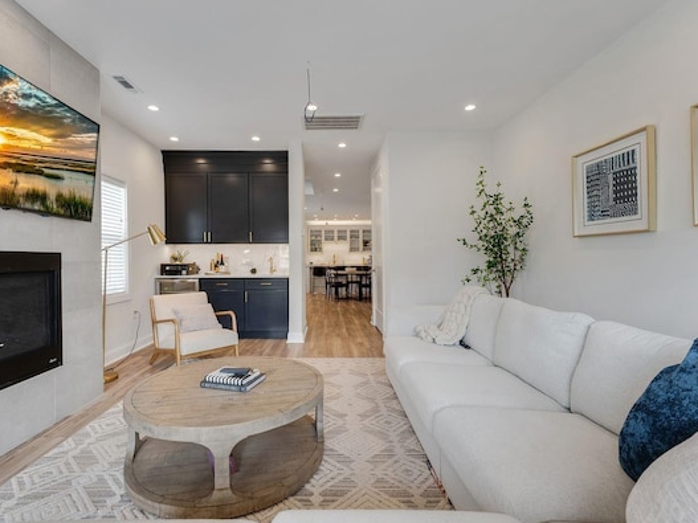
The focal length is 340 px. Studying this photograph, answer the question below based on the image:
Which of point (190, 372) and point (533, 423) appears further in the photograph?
point (190, 372)

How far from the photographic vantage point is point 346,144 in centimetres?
483

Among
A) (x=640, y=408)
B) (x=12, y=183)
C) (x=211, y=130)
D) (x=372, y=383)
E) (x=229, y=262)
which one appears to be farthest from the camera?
(x=229, y=262)

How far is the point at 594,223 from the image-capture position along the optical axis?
290 cm

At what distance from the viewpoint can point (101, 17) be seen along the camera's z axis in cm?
212

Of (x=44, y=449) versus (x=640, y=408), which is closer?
(x=640, y=408)

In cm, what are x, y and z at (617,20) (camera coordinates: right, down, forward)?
(177, -160, 240)

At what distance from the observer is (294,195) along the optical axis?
4.72 metres

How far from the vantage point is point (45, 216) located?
2.26 metres

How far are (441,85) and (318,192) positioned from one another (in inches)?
197

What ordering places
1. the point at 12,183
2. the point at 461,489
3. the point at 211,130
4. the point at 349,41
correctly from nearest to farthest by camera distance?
the point at 461,489
the point at 12,183
the point at 349,41
the point at 211,130

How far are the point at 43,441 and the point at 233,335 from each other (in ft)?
5.64

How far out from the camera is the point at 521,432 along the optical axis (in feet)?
4.76

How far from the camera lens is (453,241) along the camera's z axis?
14.7 ft

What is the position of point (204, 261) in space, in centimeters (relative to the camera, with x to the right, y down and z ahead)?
(-229, 0, 526)

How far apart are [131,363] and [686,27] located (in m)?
5.29

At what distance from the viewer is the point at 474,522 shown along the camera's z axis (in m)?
0.90

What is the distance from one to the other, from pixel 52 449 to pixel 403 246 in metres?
3.74

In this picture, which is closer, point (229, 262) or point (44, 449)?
point (44, 449)

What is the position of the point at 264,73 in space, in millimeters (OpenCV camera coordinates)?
(-726, -1584, 2843)

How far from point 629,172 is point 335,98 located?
2465 mm

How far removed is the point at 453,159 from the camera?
14.7 ft

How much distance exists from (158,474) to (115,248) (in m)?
3.11
